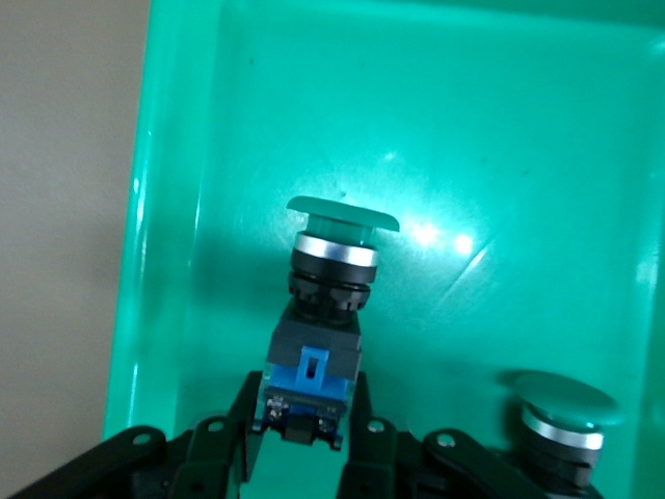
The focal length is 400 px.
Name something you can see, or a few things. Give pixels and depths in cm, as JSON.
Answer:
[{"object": "green-capped button", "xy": [317, 343], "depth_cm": 12.1}]

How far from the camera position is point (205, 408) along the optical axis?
185 mm

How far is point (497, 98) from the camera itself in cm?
18.2

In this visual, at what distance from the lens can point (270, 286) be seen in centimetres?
18.4

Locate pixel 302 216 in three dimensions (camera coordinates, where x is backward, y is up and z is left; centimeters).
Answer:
(-18.4, 1.6, 1.5)

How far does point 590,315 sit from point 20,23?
11.64 inches

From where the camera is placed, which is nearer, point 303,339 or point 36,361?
point 303,339

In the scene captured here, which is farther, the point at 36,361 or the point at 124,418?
the point at 36,361

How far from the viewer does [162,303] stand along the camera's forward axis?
0.174 meters

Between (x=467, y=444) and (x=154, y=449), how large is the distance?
0.274ft

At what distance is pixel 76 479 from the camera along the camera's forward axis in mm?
95

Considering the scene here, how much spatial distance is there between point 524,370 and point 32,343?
229 mm

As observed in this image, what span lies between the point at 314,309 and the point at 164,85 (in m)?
0.114

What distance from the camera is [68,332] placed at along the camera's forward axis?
0.614 feet

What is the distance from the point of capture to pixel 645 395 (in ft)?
0.588

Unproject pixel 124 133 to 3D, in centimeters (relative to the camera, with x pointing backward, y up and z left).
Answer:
(-18.6, 5.5, 9.8)

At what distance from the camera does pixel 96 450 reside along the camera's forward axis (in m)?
0.106

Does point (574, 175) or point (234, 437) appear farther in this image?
point (574, 175)
